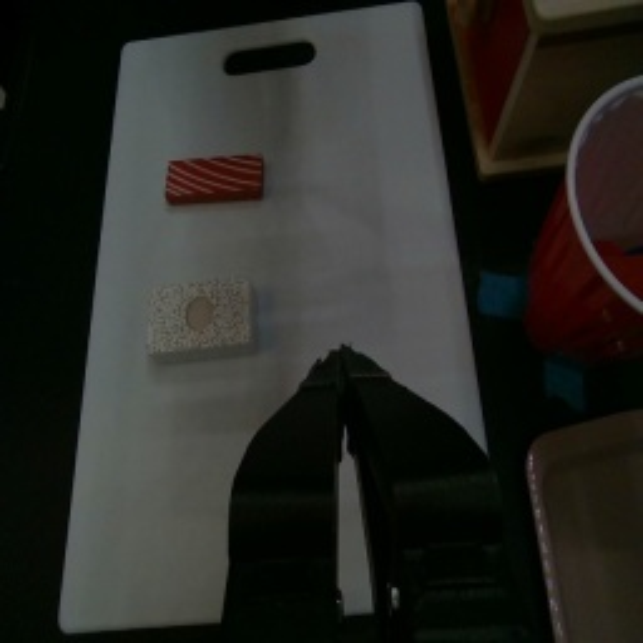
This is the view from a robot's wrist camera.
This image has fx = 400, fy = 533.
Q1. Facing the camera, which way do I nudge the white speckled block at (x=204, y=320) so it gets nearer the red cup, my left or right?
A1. left

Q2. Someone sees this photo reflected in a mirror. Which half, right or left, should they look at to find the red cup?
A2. left

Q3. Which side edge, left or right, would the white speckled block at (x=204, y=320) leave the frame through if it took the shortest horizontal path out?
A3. left

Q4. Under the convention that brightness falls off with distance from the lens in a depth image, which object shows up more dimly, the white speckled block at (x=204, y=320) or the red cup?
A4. the white speckled block

